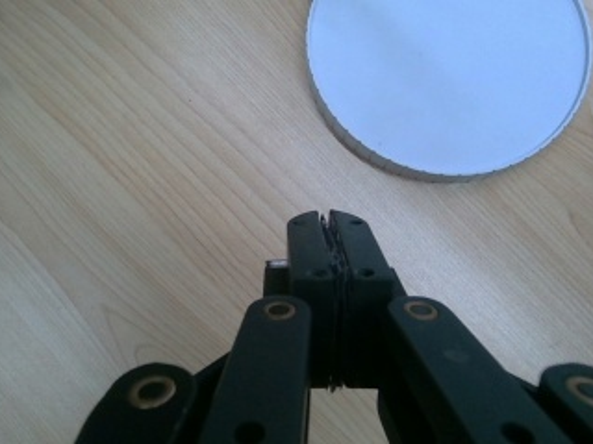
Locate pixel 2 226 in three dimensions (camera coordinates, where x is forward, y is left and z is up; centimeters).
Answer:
(24.2, 18.0, -0.3)

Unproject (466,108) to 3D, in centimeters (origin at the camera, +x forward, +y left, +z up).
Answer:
(23.6, -9.9, 6.7)

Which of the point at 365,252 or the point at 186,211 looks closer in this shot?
the point at 365,252

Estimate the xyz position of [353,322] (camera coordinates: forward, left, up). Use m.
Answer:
(0.081, -0.011, -0.020)

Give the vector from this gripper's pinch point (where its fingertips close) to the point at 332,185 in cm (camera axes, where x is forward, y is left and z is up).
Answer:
(13.0, -1.4, 2.8)

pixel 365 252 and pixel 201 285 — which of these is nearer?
pixel 365 252

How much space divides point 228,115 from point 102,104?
8.1cm

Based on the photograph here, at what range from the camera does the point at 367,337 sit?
3.21 inches

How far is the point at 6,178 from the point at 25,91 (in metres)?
0.058

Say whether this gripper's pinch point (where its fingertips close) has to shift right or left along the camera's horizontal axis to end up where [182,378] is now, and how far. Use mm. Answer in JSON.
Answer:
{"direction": "left", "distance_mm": 23}

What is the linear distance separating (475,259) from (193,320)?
6.57 inches

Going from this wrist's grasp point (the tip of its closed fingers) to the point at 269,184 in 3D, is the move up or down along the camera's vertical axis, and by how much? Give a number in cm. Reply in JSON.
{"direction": "up", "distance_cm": 2.9}

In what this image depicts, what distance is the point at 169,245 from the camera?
238mm

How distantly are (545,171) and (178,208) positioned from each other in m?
0.221

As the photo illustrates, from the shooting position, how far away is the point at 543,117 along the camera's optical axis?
23.6 centimetres

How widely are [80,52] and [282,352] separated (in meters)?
0.273

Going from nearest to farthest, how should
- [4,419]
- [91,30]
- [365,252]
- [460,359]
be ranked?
[460,359], [365,252], [4,419], [91,30]

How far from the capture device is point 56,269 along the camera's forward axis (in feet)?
0.779

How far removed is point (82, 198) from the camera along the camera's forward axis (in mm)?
243

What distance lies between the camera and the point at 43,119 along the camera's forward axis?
9.89 inches

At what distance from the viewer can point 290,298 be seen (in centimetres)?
7.7

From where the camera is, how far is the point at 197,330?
231 mm

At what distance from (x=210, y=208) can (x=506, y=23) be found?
0.697ft

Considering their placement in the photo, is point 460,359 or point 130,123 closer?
point 460,359

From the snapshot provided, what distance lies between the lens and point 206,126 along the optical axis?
0.249 metres

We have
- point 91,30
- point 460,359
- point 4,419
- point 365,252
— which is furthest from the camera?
point 91,30

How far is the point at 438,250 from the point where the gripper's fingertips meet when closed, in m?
0.145
